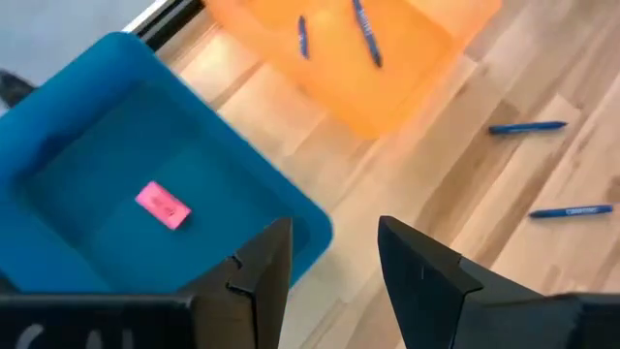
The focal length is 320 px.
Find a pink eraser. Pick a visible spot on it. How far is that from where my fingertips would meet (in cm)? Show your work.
Where the fingertips would meet: at (341, 232), depth ≈ 11.0 cm
Pink eraser: at (169, 209), depth ≈ 29.1 cm
Forward = object depth - fingertip depth = 29.1 - 11.0 = 18.1 cm
Right of the fingertips ≈ -14.3 cm
Down from the fingertips ≈ 1.1 cm
Straight-line distance = √(forward² + right² + down²) = √(18.1² + (-14.3)² + 1.1²) = 23.1 cm
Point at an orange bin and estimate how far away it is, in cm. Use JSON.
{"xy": [424, 29], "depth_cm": 35.9}
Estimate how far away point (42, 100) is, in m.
0.253
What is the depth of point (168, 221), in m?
0.288
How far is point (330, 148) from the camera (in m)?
0.323
